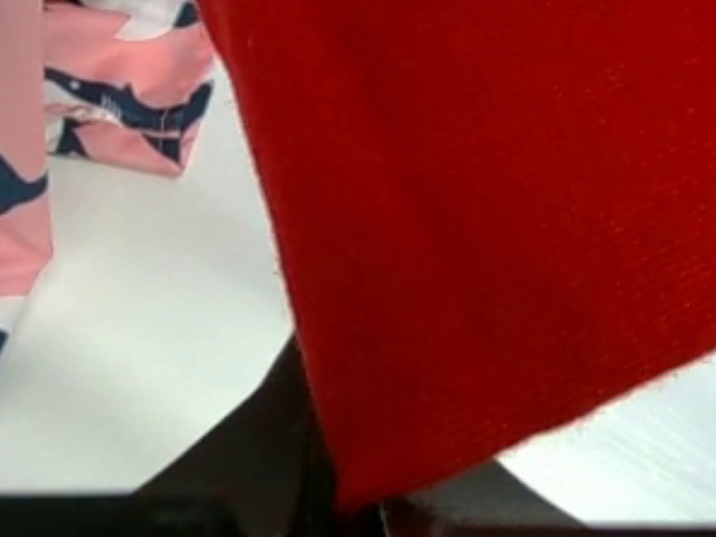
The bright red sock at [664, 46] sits 3.0 in from the camera.
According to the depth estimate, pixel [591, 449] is 17.4 in from the camera.
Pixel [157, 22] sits 19.1 in from the camera.
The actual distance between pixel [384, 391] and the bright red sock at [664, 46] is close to 1.5 in.
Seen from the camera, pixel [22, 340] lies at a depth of 15.4 in.
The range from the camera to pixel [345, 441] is 3.4 in.
